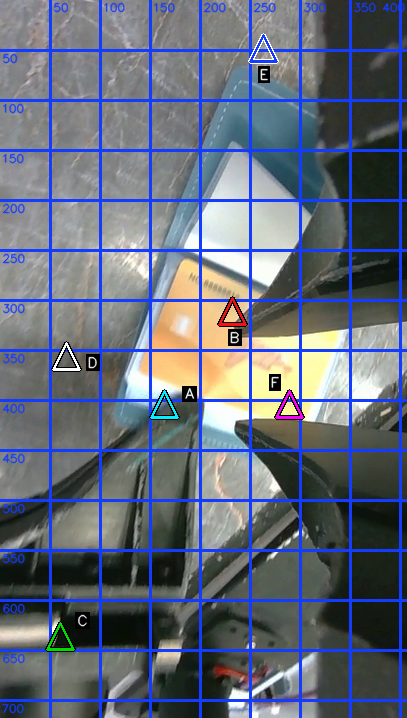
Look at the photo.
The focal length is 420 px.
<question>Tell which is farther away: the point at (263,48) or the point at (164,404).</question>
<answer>The point at (164,404).</answer>
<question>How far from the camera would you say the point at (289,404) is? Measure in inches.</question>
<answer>8.7in.</answer>
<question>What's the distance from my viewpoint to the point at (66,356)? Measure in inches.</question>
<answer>8.8in.</answer>
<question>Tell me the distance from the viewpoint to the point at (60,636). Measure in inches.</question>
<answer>5.8in.</answer>
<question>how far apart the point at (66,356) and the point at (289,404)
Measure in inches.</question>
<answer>4.8in.</answer>
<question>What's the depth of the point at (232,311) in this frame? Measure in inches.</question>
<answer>7.9in.</answer>
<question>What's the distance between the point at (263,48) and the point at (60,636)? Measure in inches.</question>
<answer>9.2in.</answer>
